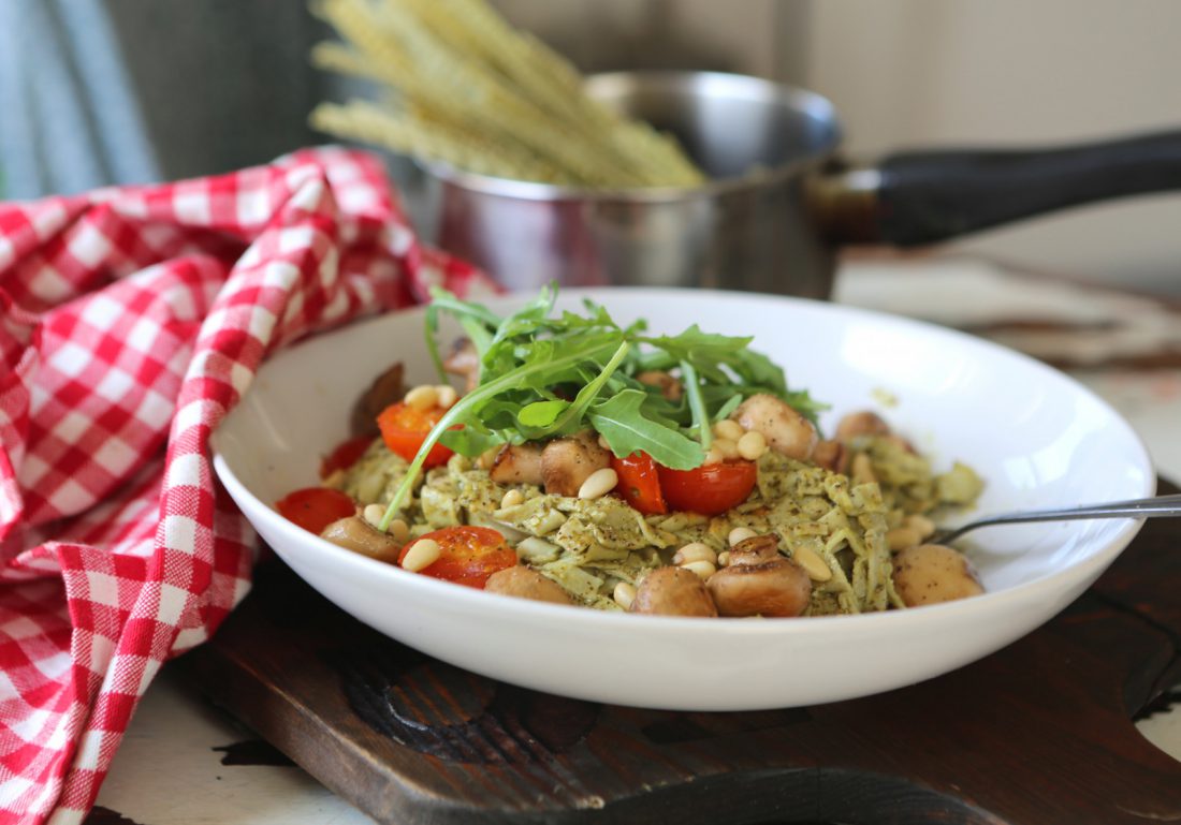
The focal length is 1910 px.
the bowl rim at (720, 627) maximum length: 21.1 cm.
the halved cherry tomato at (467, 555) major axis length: 3.0 cm.
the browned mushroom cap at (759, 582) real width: 2.4 cm.
